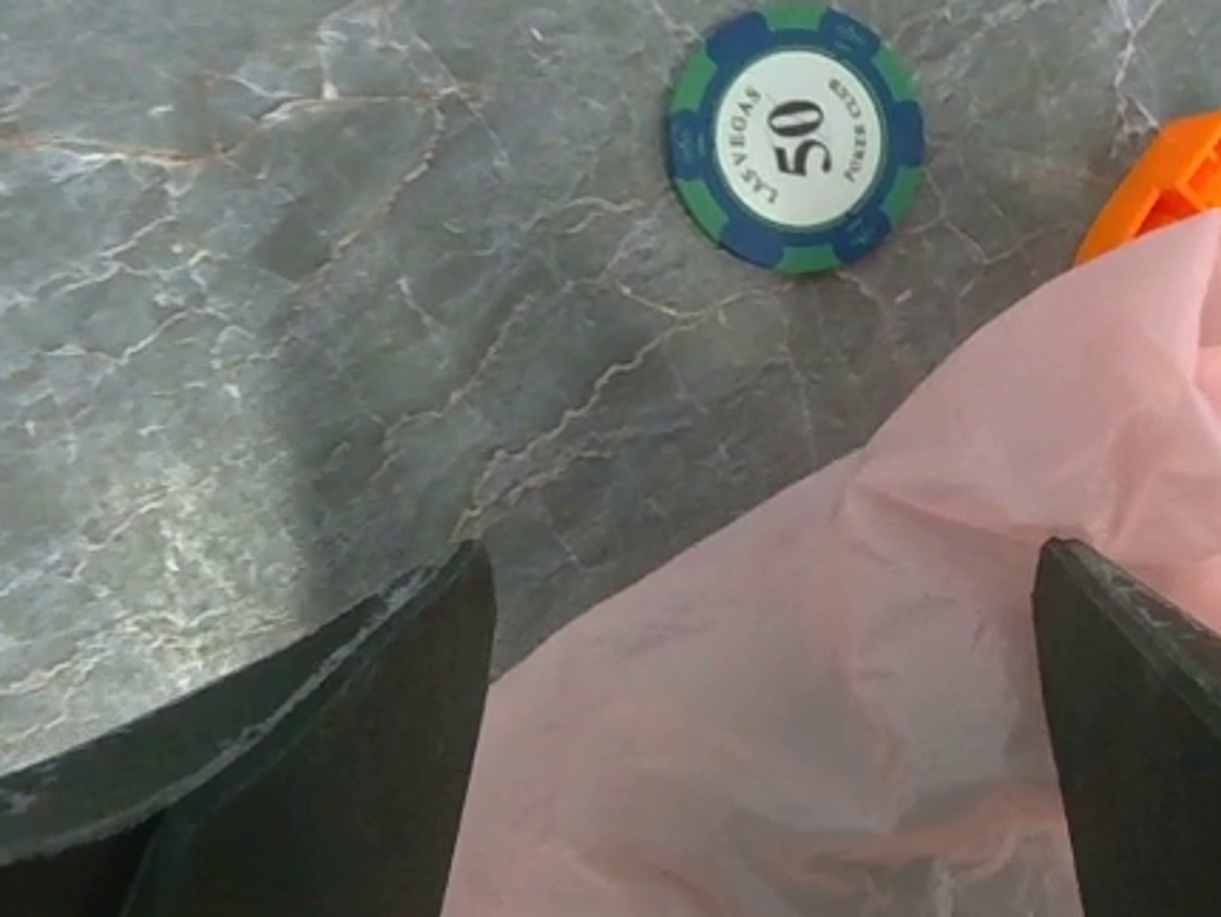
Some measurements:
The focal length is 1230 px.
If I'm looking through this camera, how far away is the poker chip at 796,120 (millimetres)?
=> Somewhere near 184 mm.
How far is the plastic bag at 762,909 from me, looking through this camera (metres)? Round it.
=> About 0.16 m.
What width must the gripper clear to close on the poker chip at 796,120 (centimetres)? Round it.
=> Looks like 4 cm.
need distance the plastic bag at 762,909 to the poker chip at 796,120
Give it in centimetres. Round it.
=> Best guess: 11 cm.
